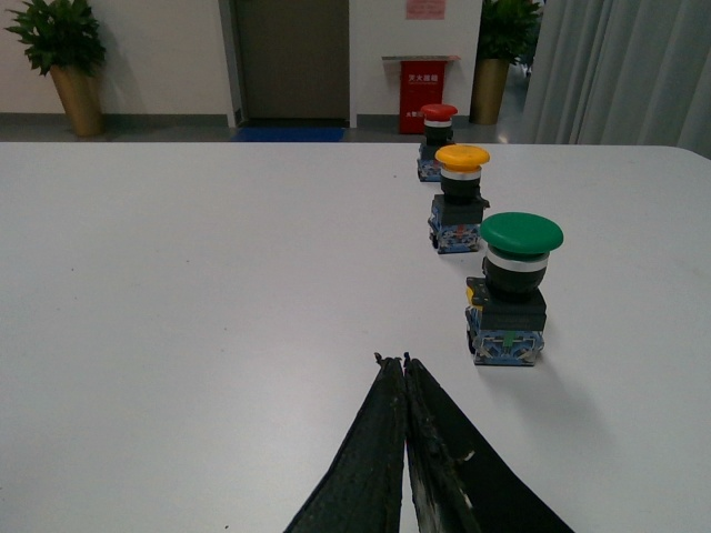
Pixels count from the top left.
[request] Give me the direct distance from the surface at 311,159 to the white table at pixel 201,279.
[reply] 28.2 cm
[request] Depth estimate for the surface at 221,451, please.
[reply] 20.2 cm
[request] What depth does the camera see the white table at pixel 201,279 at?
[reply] 32.5 cm
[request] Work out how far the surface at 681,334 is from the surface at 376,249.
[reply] 21.4 cm
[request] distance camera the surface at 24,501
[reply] 18.4 cm
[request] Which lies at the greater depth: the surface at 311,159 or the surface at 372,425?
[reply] The surface at 311,159
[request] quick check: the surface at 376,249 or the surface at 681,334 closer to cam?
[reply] The surface at 681,334
